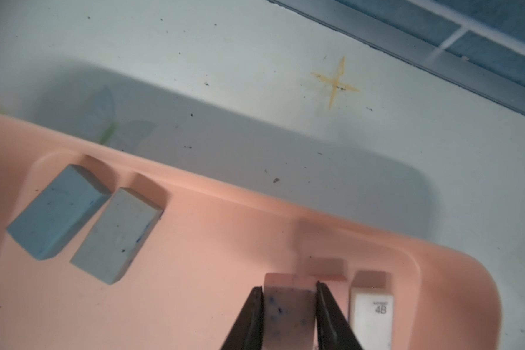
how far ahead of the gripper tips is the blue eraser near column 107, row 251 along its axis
2.0 cm

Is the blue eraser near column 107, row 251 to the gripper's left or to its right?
Left

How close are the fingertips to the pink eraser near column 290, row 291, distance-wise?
1.3 cm

